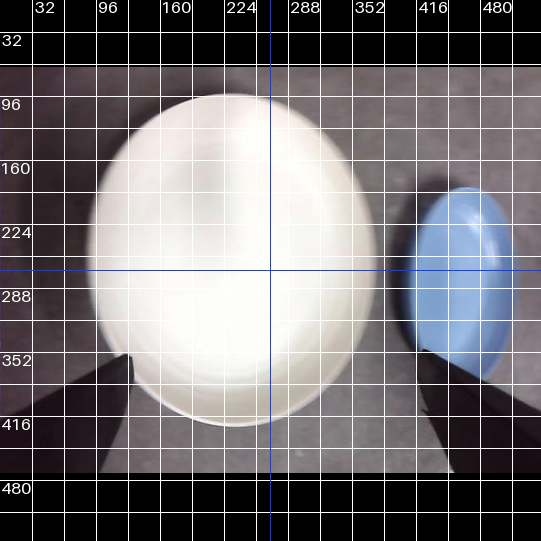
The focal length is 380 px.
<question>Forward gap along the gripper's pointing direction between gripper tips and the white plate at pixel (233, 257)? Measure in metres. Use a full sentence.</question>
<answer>Moving straight along its axis, the tool tip reaches the level of the white plate at pixel (233, 257) after 0.138 meters.</answer>
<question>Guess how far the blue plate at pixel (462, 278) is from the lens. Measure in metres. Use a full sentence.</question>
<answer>The camera is separated from the blue plate at pixel (462, 278) by 0.414 meters.</answer>
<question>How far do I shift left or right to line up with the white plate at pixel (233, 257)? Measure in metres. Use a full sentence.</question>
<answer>The lateral offset of the white plate at pixel (233, 257) from the gripper fingertips is 0.030 meters to the left.</answer>
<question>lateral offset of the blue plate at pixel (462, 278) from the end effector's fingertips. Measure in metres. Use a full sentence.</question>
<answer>For the fingers to line up with the blue plate at pixel (462, 278), the hand should shift 0.198 meters to the right.</answer>
